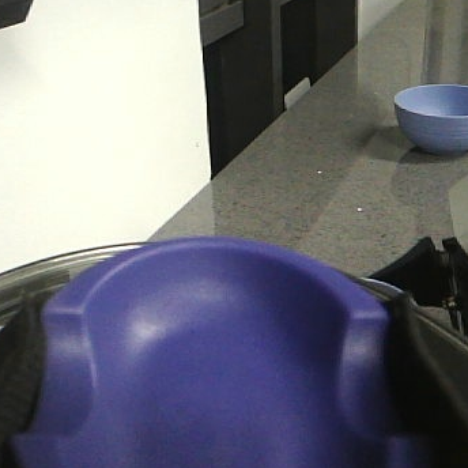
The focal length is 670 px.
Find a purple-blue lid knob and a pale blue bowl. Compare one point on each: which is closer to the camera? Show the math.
Purple-blue lid knob: at (214, 374), depth ≈ 10.1 cm
Pale blue bowl: at (446, 119), depth ≈ 89.5 cm
Depths: 10.1 < 89.5
Answer: purple-blue lid knob
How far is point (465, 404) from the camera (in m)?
0.07
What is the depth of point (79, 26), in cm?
62.3
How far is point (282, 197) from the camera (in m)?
0.86
